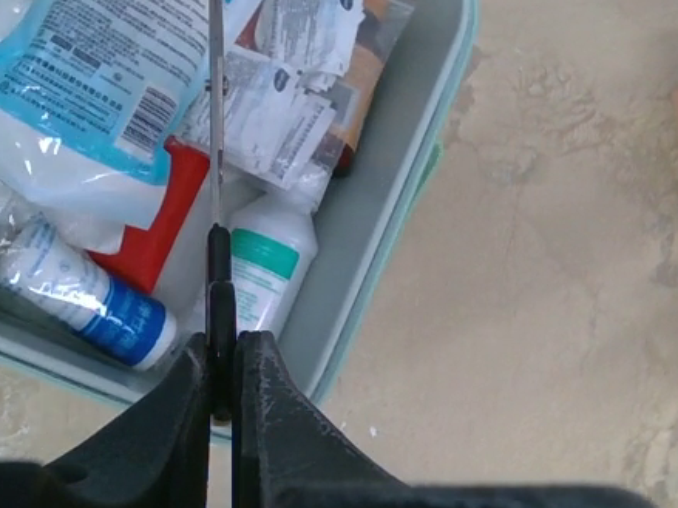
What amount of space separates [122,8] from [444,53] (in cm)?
15.1

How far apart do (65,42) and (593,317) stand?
0.391 metres

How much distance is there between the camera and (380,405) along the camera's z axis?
0.403 m

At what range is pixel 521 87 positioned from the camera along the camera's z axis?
1.470ft

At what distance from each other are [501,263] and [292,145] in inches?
7.56

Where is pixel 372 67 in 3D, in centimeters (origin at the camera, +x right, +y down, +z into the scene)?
(1.6, -9.1, 32.5)

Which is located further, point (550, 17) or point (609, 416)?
point (609, 416)

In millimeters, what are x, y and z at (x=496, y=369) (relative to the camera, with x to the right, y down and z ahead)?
(101, 75, 445)

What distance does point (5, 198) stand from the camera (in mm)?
262

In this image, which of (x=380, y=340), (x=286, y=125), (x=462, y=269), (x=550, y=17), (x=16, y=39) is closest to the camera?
(x=16, y=39)

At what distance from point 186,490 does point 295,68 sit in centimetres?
25.3

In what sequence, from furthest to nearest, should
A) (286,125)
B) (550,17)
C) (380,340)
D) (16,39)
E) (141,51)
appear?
1. (550,17)
2. (380,340)
3. (286,125)
4. (141,51)
5. (16,39)

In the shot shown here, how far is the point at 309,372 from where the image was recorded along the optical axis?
0.952ft

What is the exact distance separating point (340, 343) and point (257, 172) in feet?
0.285

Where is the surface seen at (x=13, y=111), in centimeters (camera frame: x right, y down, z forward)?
(-12.9, -5.6, 25.0)

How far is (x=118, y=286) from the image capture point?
285 millimetres

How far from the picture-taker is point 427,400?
419 millimetres

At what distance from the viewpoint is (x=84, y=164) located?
26.4 cm

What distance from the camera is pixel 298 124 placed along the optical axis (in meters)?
0.313

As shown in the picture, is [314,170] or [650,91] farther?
[650,91]

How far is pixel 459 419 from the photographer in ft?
1.417

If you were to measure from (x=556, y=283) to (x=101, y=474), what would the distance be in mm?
432

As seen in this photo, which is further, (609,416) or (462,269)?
(609,416)
